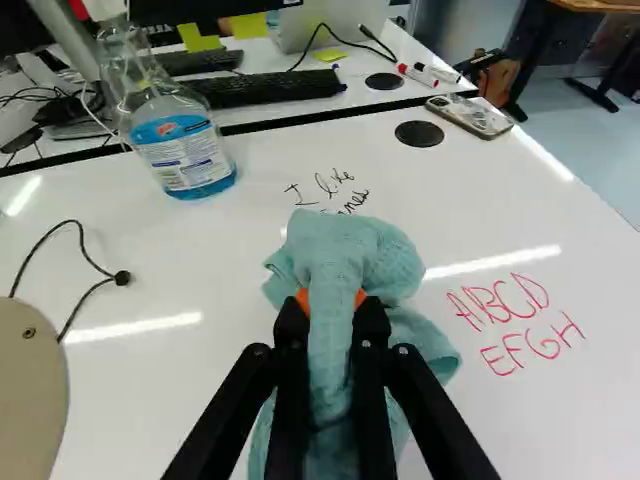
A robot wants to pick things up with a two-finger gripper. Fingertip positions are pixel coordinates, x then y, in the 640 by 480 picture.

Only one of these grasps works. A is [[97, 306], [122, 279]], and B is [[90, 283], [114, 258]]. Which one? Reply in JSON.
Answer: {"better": "B", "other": "finger_hits_object"}

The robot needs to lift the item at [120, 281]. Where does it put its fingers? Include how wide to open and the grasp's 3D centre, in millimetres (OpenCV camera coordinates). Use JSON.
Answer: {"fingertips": [[87, 275], [107, 259]], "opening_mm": 26, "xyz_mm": [-279, 23, 283]}

